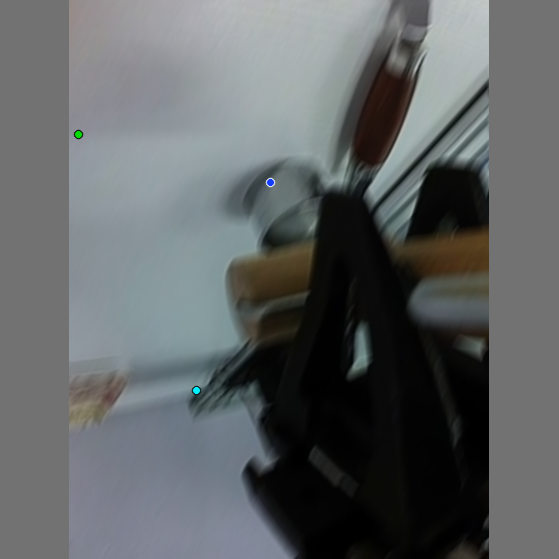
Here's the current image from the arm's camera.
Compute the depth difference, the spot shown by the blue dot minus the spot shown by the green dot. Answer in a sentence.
It's 90 mm farther away.
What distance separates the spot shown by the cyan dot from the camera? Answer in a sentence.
The depth is 738 mm.
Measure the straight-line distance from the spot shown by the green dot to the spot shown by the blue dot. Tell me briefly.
Approximately 127 mm.
